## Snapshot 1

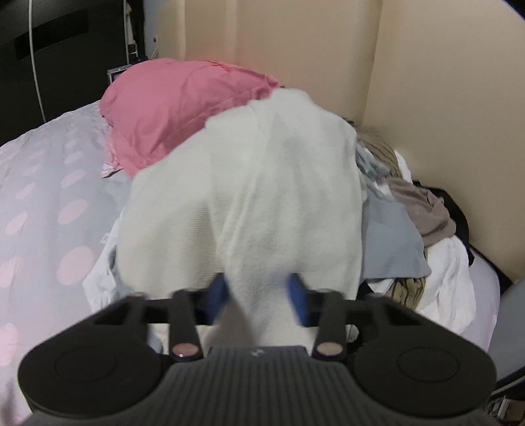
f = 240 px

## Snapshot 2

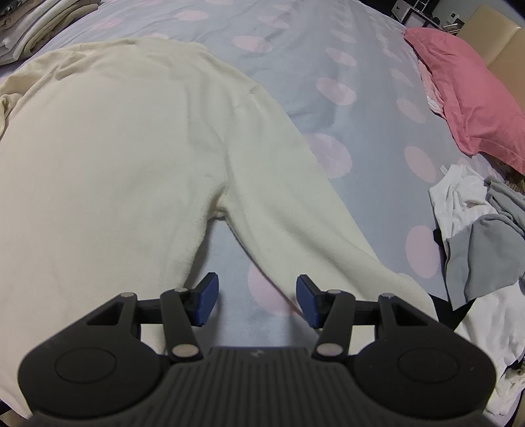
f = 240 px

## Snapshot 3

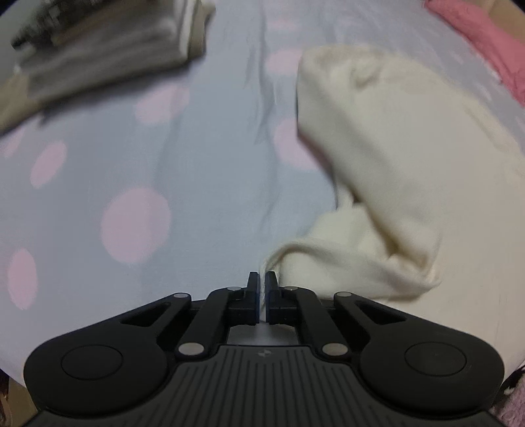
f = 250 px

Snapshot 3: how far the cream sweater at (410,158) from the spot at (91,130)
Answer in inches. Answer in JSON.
{"result_in": 15.0}

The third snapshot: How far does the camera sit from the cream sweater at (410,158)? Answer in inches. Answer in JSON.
{"result_in": 8.9}

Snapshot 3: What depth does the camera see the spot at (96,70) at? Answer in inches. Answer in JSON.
{"result_in": 8.8}

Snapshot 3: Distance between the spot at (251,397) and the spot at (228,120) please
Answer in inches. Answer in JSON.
{"result_in": 9.6}

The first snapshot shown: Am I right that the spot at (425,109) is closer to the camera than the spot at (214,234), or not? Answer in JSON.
{"result": false}

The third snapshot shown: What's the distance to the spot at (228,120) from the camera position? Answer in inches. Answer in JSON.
{"result_in": 9.4}

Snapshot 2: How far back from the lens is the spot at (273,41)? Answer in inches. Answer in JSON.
{"result_in": 14.5}

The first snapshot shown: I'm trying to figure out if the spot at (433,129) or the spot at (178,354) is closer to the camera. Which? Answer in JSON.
{"result": "spot at (178,354)"}

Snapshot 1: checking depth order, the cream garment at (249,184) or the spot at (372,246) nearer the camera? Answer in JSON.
{"result": "cream garment at (249,184)"}

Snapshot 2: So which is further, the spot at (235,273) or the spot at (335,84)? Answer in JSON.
{"result": "spot at (335,84)"}

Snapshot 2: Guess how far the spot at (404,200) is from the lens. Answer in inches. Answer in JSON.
{"result_in": 11.0}

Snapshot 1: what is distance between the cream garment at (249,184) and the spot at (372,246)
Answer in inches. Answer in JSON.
{"result_in": 5.4}

